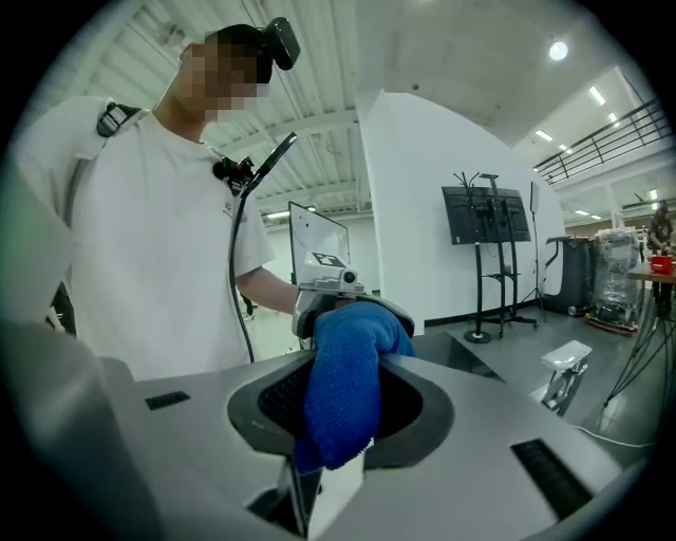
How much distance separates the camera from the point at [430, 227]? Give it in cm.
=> About 167.9 cm
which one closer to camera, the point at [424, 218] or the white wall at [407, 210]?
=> The white wall at [407, 210]
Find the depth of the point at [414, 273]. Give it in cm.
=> About 92.6 cm
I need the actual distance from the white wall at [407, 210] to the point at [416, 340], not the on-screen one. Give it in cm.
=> About 76.1 cm
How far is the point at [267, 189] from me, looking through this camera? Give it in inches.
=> About 117.8 in
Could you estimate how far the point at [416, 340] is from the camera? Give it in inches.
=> About 20.9 in
